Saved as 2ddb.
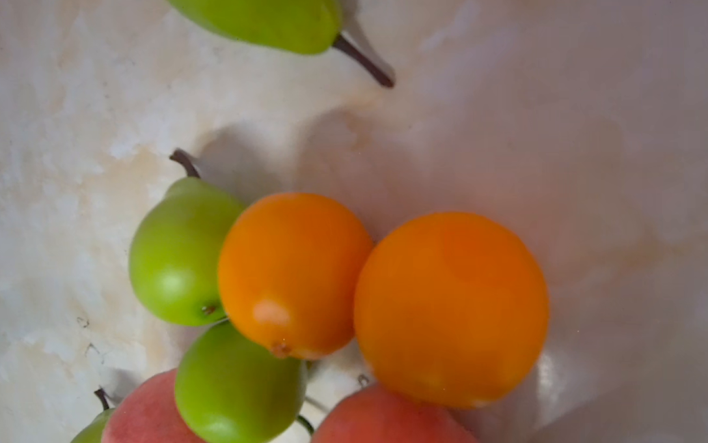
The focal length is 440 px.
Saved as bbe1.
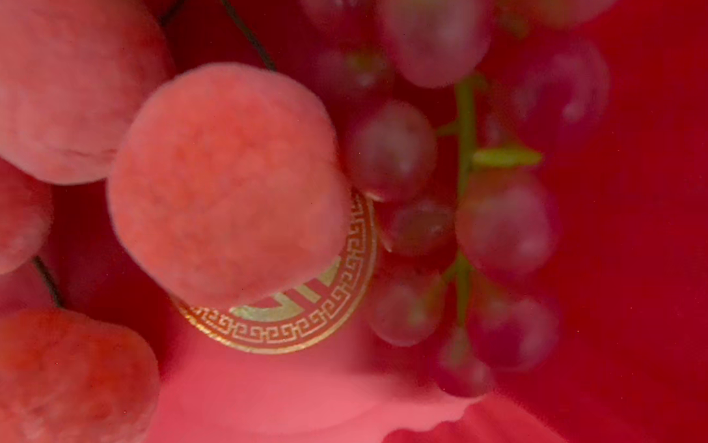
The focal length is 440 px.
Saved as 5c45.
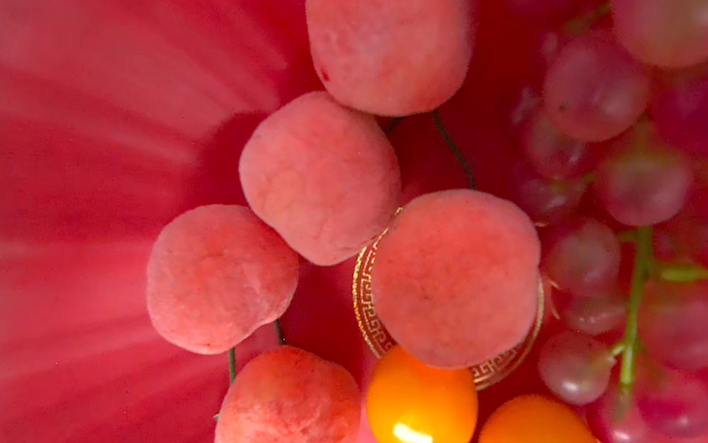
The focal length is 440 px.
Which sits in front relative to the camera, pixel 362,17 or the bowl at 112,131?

Pixel 362,17

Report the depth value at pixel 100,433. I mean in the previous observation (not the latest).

About 9.8 cm

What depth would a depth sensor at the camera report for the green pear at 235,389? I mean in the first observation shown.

About 10.3 cm

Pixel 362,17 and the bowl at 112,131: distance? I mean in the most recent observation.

About 7.9 cm

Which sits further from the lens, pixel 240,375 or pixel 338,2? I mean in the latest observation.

Pixel 240,375

